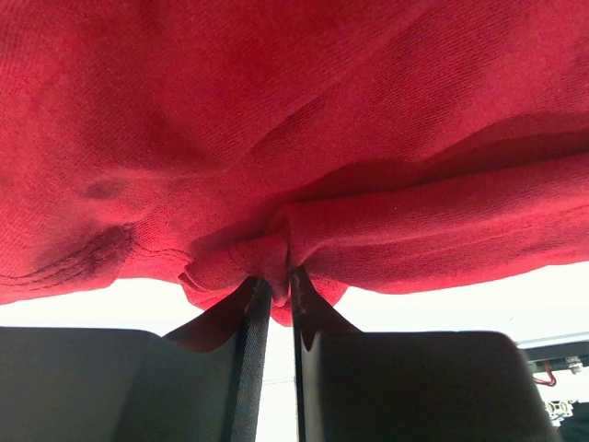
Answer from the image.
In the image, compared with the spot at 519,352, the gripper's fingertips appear higher.
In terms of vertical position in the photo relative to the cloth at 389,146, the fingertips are further down.
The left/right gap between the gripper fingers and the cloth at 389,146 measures 33mm right.
